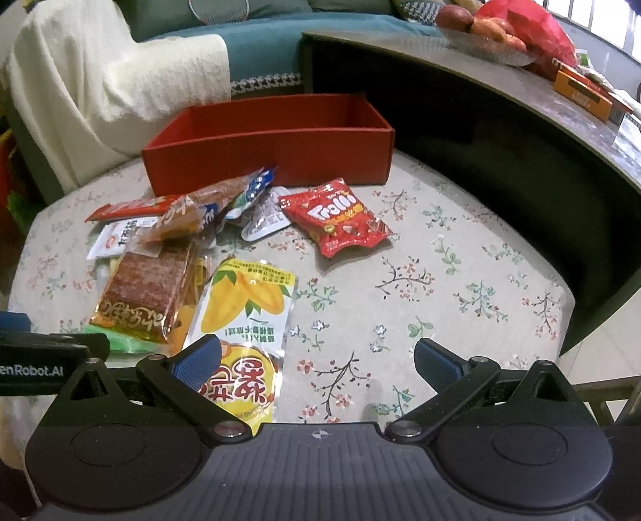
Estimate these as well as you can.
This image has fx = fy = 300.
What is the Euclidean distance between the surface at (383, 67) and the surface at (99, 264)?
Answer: 430 millimeters.
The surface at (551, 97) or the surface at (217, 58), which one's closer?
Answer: The surface at (551, 97).
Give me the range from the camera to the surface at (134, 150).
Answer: 397 millimeters.
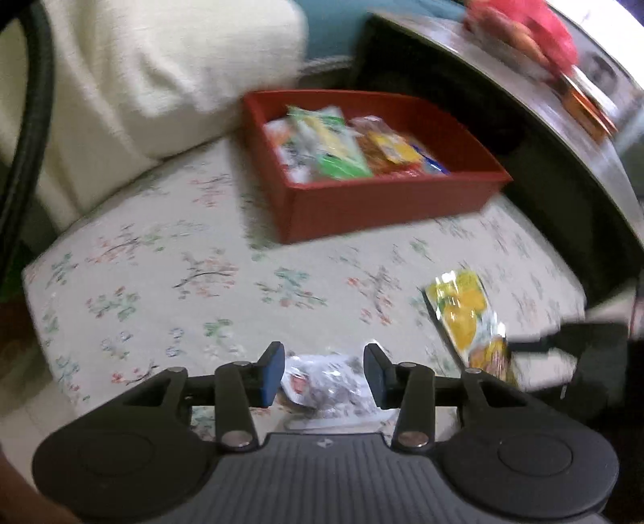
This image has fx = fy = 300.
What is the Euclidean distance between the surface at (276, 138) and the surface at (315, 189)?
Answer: 140 millimeters.
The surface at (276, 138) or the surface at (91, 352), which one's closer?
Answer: The surface at (91, 352).
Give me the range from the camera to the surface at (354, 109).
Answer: 367 millimeters.
